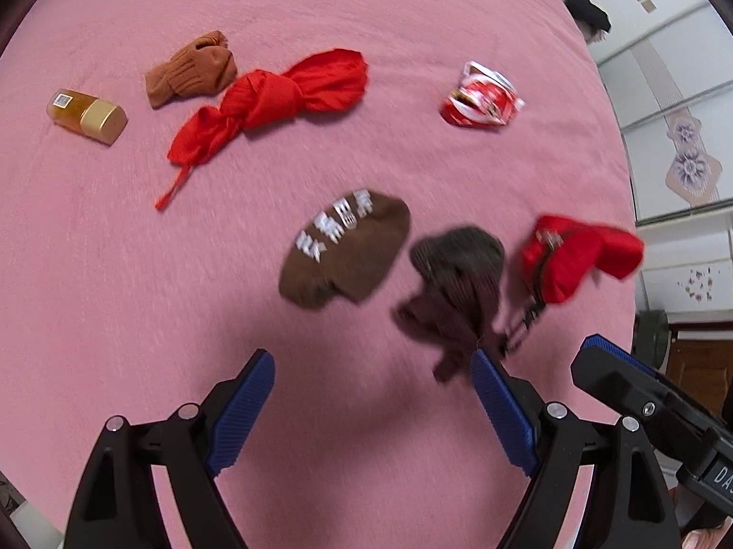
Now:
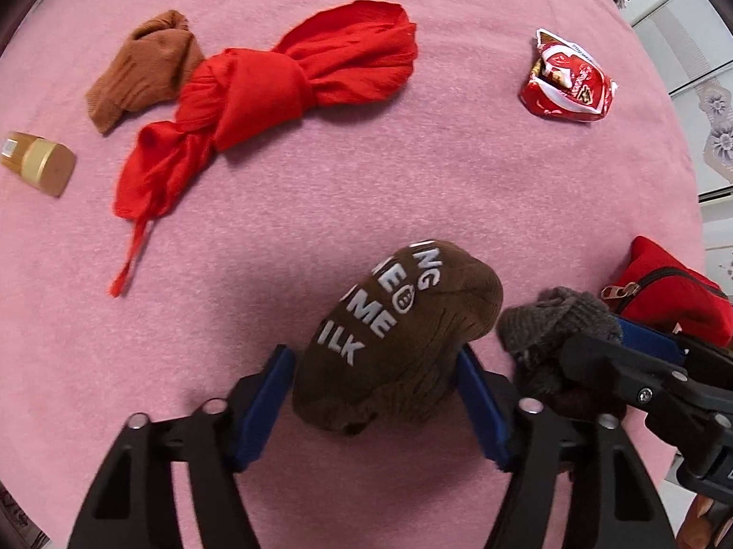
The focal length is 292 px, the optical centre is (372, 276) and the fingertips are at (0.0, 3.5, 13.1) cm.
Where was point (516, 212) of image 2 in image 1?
[424, 182]
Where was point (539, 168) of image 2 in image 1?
[446, 158]
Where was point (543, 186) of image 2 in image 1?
[447, 169]
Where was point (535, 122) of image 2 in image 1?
[448, 128]
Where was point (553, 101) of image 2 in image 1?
[463, 114]
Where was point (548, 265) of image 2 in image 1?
[447, 217]
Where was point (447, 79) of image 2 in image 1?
[389, 99]
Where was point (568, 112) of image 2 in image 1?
[475, 122]
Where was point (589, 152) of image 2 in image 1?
[493, 150]
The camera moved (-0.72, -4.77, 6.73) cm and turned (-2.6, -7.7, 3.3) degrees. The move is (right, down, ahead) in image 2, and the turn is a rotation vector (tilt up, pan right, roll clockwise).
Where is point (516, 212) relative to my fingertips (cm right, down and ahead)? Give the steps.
In image 1: (424, 182)
Lens distortion: too large to triangulate
Estimated depth ≈ 11.5 cm
Right of the camera ≈ 6.3 cm
Down from the camera ≈ -2.8 cm
From the fingertips = (right, down, depth) - fingertips = (6.3, -2.8, 11.5) - (0.0, 3.5, 13.1) = (6.3, -6.3, -1.6) cm
Between the fingers? no
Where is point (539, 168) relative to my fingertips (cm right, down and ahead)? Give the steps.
In image 1: (446, 158)
Lens distortion: too large to triangulate
Estimated depth ≈ 11.9 cm
Right of the camera ≈ 8.2 cm
Down from the camera ≈ -5.3 cm
From the fingertips = (right, down, depth) - fingertips = (8.2, -5.3, 11.9) - (0.0, 3.5, 13.1) = (8.2, -8.8, -1.2) cm
Between the fingers? no
